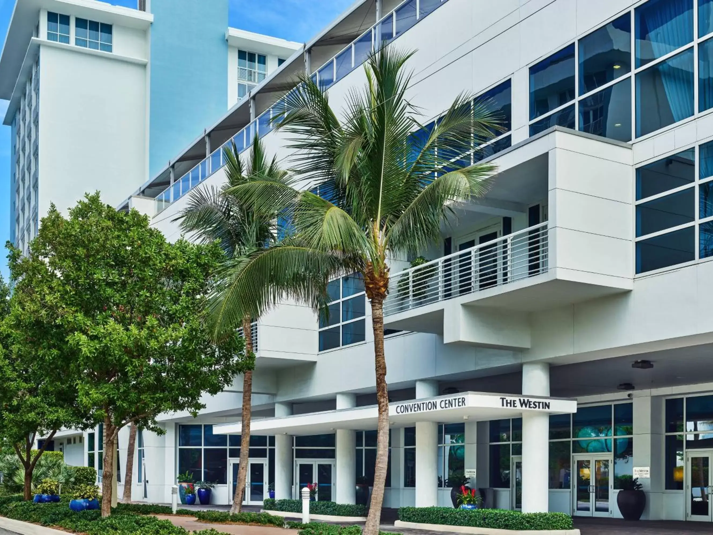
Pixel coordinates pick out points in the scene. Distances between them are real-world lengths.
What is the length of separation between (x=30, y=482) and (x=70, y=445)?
38.5 m

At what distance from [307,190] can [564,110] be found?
290 inches

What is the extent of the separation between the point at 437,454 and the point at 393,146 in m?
16.2

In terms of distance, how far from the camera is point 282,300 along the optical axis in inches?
1255

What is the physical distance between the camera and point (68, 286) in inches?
867

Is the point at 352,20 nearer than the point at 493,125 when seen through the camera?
No

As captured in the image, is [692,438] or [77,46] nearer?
[692,438]

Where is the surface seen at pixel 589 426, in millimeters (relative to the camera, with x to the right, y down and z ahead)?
(7337, 5022, 28811)

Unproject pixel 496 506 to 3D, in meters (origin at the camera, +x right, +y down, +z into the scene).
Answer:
(4.68, 8.00, 30.57)

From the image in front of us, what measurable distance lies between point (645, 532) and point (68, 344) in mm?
14402

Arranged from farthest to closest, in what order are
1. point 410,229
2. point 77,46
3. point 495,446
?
point 77,46
point 495,446
point 410,229

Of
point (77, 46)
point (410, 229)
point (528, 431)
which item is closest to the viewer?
point (410, 229)

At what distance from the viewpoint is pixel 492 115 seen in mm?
23647

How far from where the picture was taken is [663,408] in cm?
2677

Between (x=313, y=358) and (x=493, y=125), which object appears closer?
(x=493, y=125)

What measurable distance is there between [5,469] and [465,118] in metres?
33.9

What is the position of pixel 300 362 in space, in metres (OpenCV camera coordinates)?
(-2.03, 3.45, 33.00)

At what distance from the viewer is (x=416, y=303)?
24300mm

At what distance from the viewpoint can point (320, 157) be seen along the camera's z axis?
59.3 ft

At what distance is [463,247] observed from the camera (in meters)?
26.8

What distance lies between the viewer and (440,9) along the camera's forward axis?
25895 millimetres

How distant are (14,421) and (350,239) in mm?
16376

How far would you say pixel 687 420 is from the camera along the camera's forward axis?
84.8 feet
